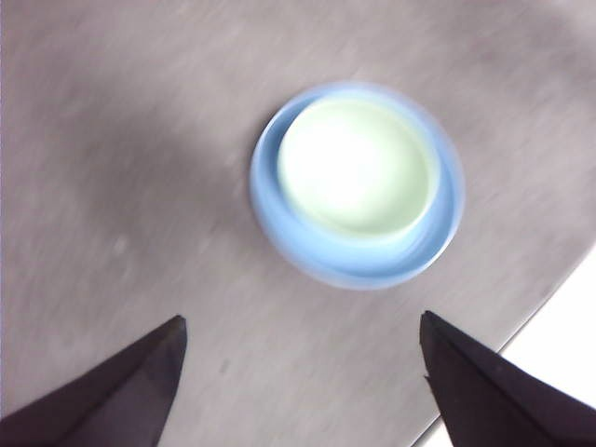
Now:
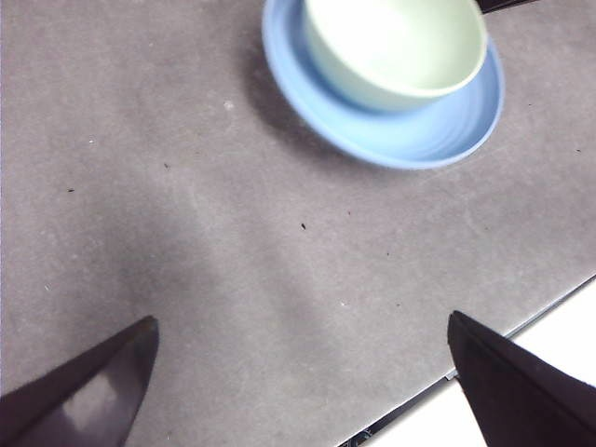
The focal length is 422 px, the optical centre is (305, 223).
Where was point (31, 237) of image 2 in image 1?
out of view
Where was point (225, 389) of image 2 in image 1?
out of view
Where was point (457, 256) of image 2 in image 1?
[377, 358]
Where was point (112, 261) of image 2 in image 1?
out of view
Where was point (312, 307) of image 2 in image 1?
out of view
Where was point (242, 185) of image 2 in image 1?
hidden
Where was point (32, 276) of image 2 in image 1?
out of view
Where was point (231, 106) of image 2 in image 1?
[124, 247]
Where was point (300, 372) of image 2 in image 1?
out of view
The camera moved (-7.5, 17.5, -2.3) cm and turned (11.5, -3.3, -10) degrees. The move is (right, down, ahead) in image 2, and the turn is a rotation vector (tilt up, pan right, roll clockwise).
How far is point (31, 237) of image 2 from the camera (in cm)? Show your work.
Same point in image 1: out of view, so can't triangulate
Estimated depth ≈ 30.4 cm
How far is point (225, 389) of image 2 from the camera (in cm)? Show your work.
Same point in image 1: out of view, so can't triangulate
Estimated depth ≈ 28.6 cm
